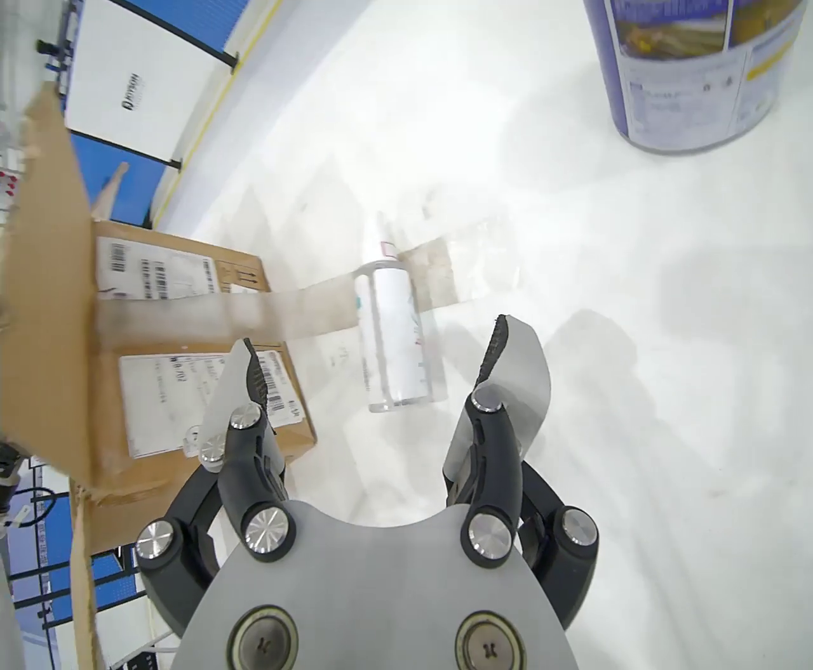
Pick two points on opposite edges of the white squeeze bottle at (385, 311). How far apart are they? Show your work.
Physical size: about 3.8 cm
Endpoints: (358, 315), (415, 307)
Size in pixels = sqrt((415 - 358)^2 + (315 - 307)^2) = 58 px
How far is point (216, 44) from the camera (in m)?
2.207
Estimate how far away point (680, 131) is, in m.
0.104
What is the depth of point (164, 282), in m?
0.281
